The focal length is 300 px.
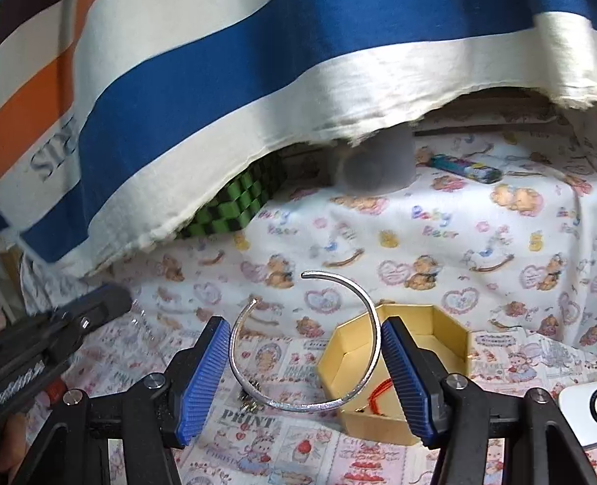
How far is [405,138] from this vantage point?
8.82 inches

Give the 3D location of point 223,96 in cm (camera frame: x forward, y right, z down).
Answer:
(19.7, -5.5, -10.7)

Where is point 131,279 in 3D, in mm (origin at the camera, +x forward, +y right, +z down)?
(359, -224, 49)

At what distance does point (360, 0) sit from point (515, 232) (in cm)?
20.0

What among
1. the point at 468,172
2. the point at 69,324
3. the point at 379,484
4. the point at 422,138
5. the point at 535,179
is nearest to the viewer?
the point at 69,324

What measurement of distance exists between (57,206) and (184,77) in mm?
246

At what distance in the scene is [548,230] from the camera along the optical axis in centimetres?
18.6

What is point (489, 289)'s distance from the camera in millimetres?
229

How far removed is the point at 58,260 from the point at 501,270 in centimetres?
50.9

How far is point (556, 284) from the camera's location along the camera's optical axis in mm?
205

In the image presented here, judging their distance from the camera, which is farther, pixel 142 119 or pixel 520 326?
pixel 520 326

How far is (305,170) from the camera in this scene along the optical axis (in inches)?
13.57

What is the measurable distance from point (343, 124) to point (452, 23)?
115mm

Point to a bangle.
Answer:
(306,344)

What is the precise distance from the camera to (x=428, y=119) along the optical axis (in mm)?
283

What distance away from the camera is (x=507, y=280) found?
21.5cm

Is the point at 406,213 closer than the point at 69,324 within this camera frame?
No

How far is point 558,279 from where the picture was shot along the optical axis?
7.96 inches
